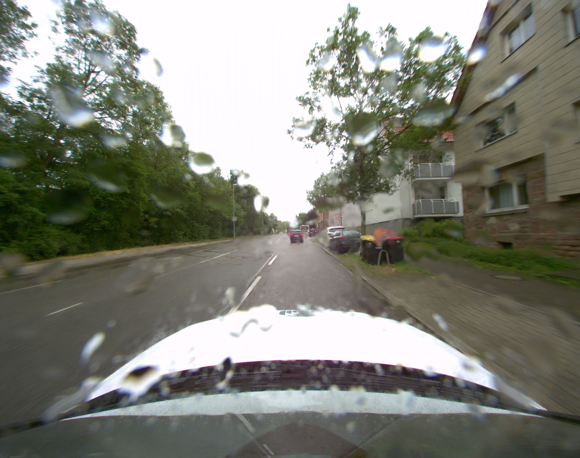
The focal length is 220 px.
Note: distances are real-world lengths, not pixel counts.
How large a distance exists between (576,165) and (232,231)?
47.3 metres

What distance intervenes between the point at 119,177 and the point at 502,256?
22165mm

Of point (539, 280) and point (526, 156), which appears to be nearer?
point (539, 280)

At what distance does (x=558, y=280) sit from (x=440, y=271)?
7.58 ft

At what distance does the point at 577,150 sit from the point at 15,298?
14.5 meters

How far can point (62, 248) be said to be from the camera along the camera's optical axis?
14.3 m

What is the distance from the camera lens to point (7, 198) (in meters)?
10.9

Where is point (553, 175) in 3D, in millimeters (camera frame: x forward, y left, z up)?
(6490, -7757, 1532)

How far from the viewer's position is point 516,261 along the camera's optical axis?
21.3 ft

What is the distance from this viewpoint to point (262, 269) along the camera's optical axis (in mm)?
8135

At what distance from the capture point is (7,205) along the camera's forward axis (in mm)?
11315

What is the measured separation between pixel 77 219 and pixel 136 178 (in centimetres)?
502

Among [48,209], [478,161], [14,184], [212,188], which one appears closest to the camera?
[478,161]

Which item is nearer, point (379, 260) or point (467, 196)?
point (379, 260)

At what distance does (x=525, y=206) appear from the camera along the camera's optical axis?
7.82 m

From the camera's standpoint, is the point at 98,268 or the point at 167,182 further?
the point at 167,182

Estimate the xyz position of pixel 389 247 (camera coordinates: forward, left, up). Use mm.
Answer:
(8239, -3636, -751)

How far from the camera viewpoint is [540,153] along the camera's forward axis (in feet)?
23.0

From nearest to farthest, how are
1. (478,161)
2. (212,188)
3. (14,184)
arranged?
1. (478,161)
2. (14,184)
3. (212,188)

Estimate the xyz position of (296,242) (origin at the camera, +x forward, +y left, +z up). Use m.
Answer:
(22.83, -0.26, -1.59)

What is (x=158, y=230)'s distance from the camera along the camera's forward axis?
2628 cm

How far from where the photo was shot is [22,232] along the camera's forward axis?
11.6m

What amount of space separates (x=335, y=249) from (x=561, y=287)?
10.8m
